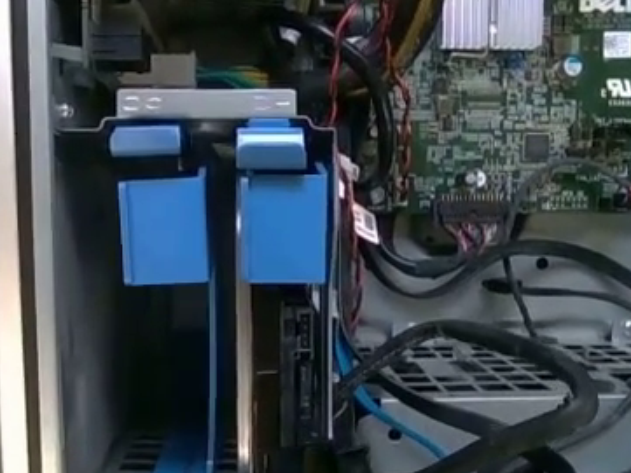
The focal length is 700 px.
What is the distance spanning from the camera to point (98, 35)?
7.10 inches

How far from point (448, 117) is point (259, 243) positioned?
0.170m

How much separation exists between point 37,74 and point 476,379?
17.4 centimetres

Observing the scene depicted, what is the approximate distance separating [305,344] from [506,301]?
0.585ft

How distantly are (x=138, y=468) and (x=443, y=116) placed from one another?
0.640ft

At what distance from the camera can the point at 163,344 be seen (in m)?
0.313

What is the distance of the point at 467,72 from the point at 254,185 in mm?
177

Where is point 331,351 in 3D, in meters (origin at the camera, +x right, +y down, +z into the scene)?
(0.004, 0.030, 0.180)

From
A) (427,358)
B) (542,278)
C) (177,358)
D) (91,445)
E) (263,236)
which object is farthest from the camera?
(542,278)

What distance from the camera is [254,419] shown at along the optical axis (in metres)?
0.175

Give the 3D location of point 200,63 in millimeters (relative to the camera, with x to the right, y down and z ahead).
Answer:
(-50, -75, 301)

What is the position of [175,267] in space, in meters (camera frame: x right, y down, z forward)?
(-0.035, 0.008, 0.171)

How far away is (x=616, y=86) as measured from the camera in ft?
1.054

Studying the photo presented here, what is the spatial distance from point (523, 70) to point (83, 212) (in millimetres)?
213

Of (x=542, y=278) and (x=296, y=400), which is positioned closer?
(x=296, y=400)

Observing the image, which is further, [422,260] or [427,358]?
[422,260]

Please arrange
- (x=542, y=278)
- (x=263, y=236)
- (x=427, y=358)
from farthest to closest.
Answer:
1. (x=542, y=278)
2. (x=427, y=358)
3. (x=263, y=236)

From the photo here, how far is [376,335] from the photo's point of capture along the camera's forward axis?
325mm

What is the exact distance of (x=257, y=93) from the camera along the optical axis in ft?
0.560

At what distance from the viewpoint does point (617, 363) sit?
29.3 cm

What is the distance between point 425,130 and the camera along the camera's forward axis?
0.313 m

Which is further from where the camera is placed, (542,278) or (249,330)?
(542,278)

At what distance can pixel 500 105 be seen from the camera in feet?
1.036
